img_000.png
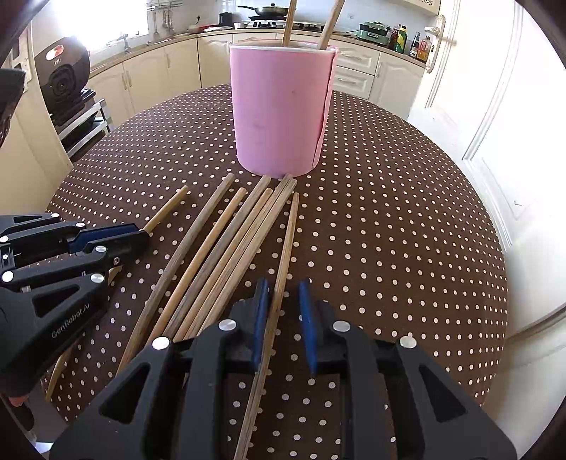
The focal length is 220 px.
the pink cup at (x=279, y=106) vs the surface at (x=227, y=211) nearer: the pink cup at (x=279, y=106)
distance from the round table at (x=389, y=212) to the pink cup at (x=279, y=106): 0.118 meters
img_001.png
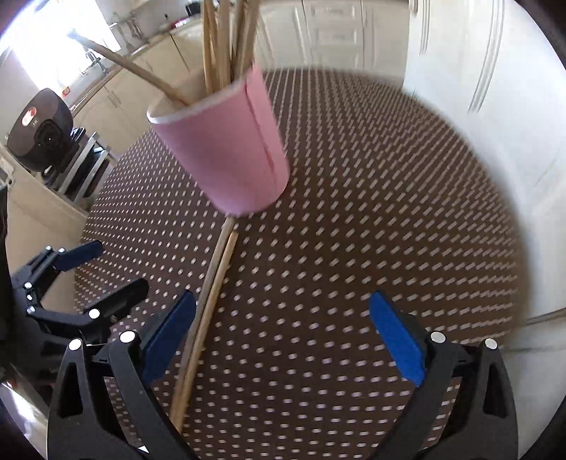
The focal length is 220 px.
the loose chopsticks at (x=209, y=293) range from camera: 0.148 meters
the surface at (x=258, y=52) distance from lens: 1.331 meters
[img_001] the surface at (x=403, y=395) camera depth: 0.096 meters
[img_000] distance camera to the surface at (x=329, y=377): 0.096 meters
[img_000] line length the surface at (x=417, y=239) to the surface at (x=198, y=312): 0.165 meters
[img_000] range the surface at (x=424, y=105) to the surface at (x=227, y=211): 0.752 meters
